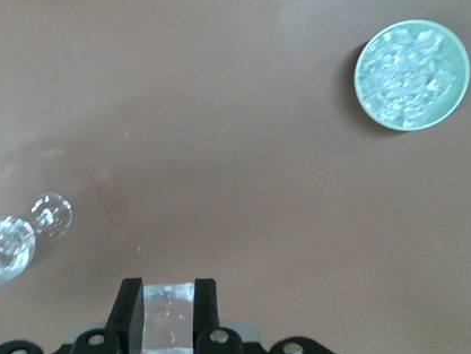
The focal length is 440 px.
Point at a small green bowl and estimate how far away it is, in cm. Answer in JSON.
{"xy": [451, 50], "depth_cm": 53.8}
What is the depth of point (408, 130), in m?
0.59
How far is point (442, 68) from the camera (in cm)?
54.8
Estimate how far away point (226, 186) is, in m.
0.64
